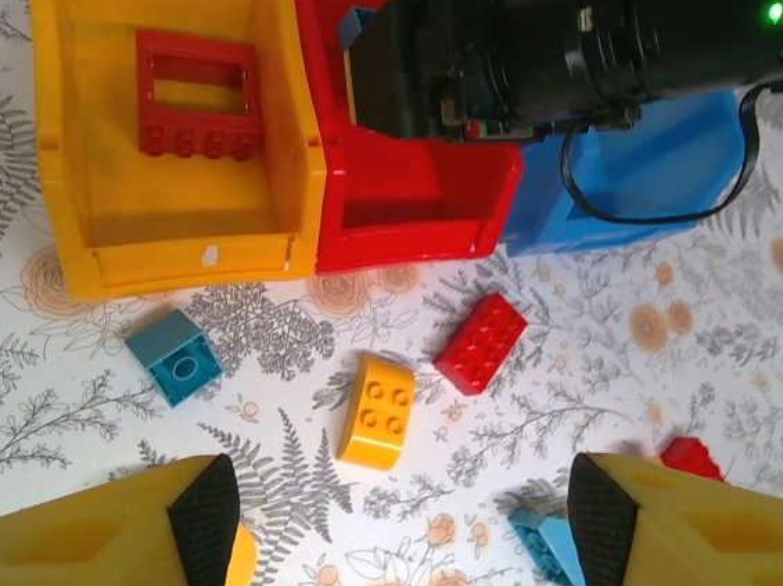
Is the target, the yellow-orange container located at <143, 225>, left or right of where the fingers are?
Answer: The yellow-orange container is positioned to the gripper's left.
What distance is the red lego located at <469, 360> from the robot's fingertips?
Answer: Straight-line range from the fingertips to the red lego located at <469, 360>: 0.248 m.
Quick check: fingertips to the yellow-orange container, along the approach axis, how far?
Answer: The along-axis distance from the fingertips to the yellow-orange container works out to 0.210 m.
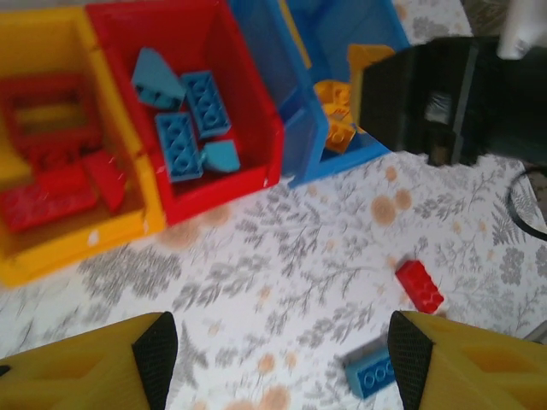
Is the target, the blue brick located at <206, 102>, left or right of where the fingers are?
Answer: The blue brick located at <206, 102> is positioned to the gripper's left.
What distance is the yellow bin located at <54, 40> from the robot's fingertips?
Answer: Straight-line range from the fingertips to the yellow bin located at <54, 40>: 0.287 m.
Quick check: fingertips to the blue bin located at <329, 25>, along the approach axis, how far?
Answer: The along-axis distance from the fingertips to the blue bin located at <329, 25> works out to 0.404 m.
